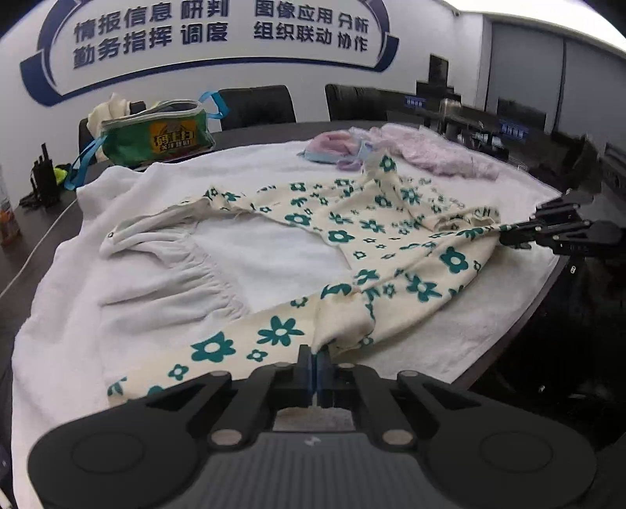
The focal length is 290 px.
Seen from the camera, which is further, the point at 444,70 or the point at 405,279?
the point at 444,70

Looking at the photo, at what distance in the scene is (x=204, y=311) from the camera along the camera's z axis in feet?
0.751

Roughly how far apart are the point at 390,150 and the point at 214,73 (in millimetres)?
2326

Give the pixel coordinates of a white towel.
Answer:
(55,333)

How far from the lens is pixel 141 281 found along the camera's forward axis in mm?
248

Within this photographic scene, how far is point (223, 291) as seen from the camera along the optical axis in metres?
0.249

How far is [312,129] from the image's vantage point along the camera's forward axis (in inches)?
39.27

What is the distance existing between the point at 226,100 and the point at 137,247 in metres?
1.654

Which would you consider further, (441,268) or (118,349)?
(441,268)

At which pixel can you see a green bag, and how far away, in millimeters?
(156, 137), 602 millimeters

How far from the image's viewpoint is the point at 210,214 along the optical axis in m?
0.360

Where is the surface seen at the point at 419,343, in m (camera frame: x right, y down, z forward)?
(0.082, 0.047, 0.214)

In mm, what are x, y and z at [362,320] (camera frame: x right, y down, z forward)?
(29, 22, 172)

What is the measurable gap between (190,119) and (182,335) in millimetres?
658

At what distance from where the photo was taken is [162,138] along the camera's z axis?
61.3 centimetres

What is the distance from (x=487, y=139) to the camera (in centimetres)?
98.0

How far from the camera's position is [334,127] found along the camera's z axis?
1.054 m

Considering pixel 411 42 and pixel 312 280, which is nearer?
pixel 312 280

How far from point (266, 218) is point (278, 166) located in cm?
24.7
